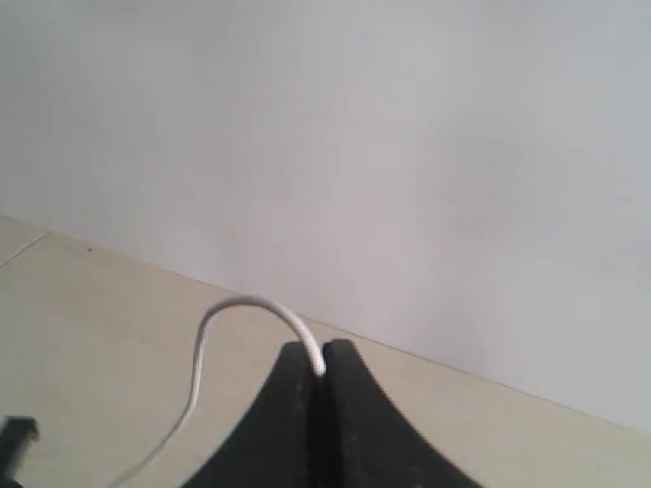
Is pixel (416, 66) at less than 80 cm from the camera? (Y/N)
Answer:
Y
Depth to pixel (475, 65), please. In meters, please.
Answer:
0.574 m
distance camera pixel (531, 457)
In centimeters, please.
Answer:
74.5 cm
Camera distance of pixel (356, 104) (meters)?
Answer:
0.659 m
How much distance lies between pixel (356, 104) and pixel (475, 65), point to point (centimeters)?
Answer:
14.0 cm
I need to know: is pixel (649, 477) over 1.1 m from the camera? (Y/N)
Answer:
N
